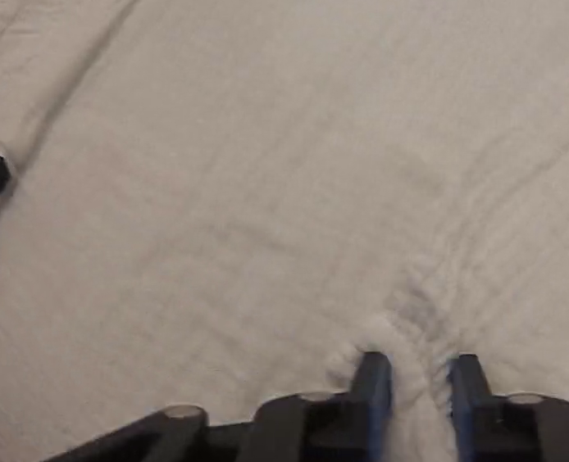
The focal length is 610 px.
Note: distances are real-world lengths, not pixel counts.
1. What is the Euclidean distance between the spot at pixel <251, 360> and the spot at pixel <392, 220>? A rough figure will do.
Looks like 6 cm.
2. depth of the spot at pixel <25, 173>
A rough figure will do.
Roughly 23 cm.
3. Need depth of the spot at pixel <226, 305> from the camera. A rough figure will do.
19 cm from the camera.
